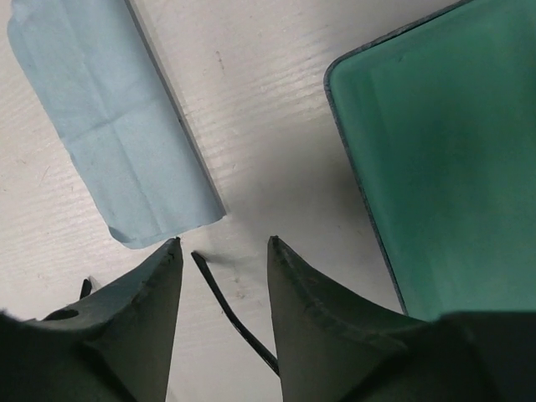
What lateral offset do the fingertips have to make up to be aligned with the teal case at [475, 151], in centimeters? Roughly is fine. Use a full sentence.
Laterally, the teal case at [475, 151] lies away from the gripper tips by 10 cm right.

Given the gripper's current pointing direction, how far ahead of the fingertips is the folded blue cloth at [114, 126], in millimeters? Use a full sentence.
Only counting the approach direction, the folded blue cloth at [114, 126] is forward of the fingertip plane by 65 mm.

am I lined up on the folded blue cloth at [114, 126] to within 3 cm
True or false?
False.

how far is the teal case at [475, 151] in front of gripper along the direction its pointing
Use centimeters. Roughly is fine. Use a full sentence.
Looking down the gripper's axis, the fingertips are behind the teal case at [475, 151] by 2 cm.

